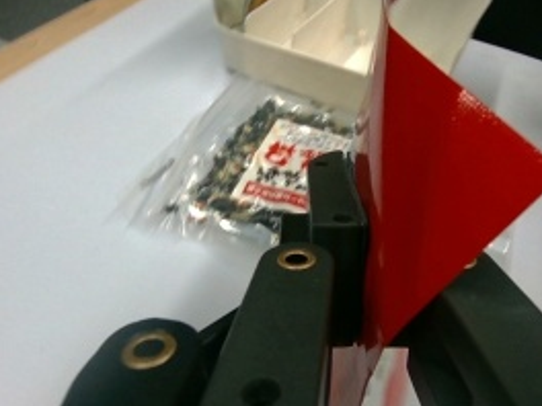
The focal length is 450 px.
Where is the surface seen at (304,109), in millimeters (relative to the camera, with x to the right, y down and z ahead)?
(31, -84, 402)

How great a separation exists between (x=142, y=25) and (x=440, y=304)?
20.47 inches

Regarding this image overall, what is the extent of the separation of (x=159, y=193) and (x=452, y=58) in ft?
1.00

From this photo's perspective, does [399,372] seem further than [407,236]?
Yes

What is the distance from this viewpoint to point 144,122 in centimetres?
40.1

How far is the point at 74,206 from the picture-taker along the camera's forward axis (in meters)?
0.34

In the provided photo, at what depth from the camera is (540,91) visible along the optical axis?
45.8 cm

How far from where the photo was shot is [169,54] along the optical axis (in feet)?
1.55

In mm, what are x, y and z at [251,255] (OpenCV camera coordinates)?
(-12, 36, 306)

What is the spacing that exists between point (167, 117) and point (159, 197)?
0.10 m

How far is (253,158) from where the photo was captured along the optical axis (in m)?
0.35

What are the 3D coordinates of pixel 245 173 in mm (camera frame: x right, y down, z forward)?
(-18, -23, 343)

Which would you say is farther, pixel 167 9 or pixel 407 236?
pixel 167 9

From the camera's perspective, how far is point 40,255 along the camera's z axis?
1.007 feet

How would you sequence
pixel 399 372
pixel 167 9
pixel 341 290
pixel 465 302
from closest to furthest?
pixel 465 302 → pixel 341 290 → pixel 399 372 → pixel 167 9

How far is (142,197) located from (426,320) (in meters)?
0.29

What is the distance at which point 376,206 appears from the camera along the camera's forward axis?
8.1 cm

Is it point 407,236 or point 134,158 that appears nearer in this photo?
point 407,236

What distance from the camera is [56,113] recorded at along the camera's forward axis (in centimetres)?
40.4

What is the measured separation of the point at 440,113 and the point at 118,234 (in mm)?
284

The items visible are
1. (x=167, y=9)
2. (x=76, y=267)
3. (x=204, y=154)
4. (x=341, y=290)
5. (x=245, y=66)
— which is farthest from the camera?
(x=167, y=9)

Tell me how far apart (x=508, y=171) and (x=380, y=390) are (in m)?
0.22

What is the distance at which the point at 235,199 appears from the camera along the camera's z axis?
12.81 inches
